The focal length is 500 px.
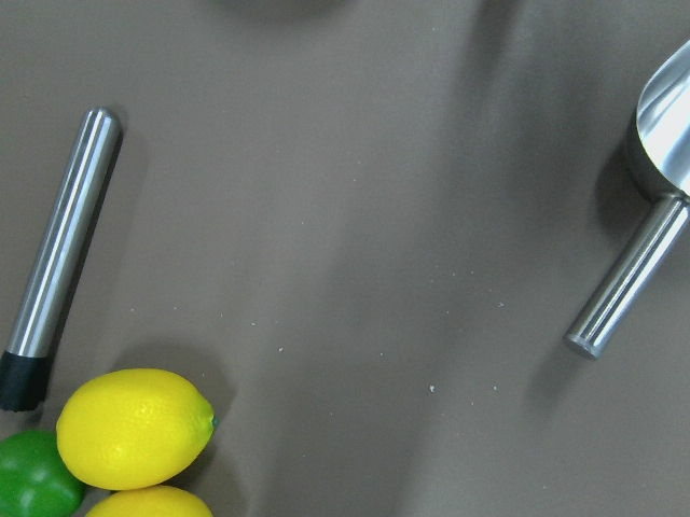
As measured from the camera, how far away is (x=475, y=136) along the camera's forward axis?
317 millimetres

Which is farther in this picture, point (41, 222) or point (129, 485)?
point (41, 222)

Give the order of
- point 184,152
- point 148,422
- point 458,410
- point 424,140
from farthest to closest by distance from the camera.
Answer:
point 184,152, point 424,140, point 458,410, point 148,422

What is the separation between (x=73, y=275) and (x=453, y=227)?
259 millimetres

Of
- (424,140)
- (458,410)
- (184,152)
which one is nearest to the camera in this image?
(458,410)

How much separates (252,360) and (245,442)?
5.1cm

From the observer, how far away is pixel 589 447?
0.940 ft

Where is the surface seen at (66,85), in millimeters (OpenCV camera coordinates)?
(-205, -126, 365)

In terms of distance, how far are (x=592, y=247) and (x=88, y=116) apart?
335mm

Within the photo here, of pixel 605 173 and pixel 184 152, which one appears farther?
pixel 184 152

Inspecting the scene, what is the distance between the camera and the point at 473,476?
0.963 feet

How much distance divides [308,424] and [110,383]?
0.118m

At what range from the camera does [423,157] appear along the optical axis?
32.0 cm

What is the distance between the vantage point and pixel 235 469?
31.4 cm

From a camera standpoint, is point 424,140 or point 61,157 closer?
point 424,140

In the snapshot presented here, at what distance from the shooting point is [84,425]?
269 millimetres

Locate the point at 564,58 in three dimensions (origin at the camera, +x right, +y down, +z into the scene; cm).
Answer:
(13.8, -12.5, 31.5)

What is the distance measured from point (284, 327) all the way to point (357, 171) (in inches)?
4.41

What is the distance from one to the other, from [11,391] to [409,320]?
0.256m

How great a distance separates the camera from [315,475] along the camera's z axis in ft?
1.006

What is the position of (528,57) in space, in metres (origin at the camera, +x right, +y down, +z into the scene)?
(0.116, -0.127, 0.318)

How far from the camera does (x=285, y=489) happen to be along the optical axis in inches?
12.13

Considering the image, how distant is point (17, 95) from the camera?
1.213ft
